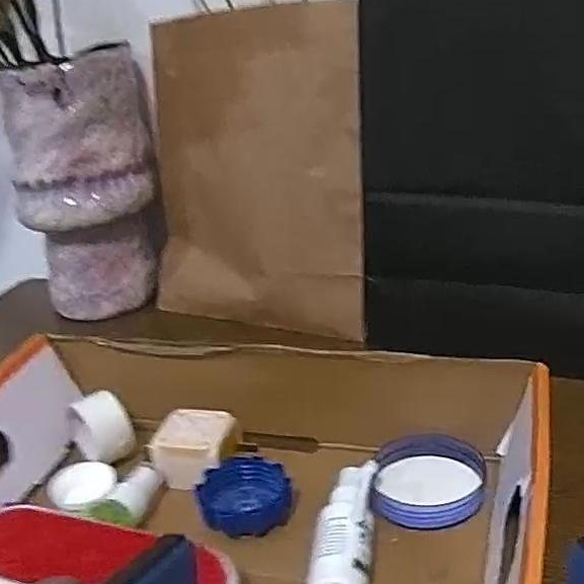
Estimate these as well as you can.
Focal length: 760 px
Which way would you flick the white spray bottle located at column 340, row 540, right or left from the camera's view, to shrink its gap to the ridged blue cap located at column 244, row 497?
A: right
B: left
B
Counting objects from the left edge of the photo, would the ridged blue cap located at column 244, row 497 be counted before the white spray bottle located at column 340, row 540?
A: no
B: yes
B
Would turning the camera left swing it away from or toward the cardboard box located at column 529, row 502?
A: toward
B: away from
B
